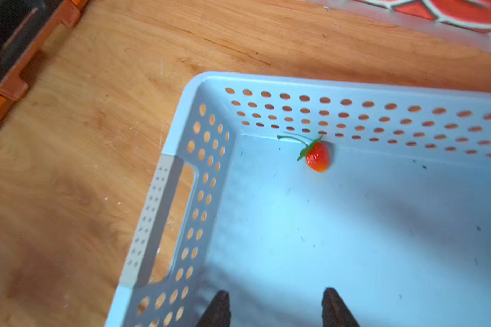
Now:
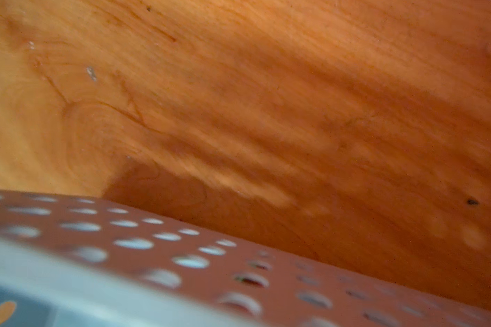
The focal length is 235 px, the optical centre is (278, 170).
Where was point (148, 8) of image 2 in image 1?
[258, 53]
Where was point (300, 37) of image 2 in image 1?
[331, 56]
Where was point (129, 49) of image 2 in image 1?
[251, 70]
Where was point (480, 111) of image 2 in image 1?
[419, 77]
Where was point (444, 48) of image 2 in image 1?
[399, 53]
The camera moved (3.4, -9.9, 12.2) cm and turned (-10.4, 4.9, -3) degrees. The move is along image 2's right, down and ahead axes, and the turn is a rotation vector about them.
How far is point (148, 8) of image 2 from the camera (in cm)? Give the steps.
In image 1: (258, 53)
Lens distortion: small, but non-square pixels can throw off triangulation
Depth by eye: about 13.2 cm
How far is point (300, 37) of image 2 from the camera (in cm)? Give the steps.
In image 1: (331, 56)
Lens distortion: small, but non-square pixels can throw off triangulation
Depth by eye: about 12.2 cm
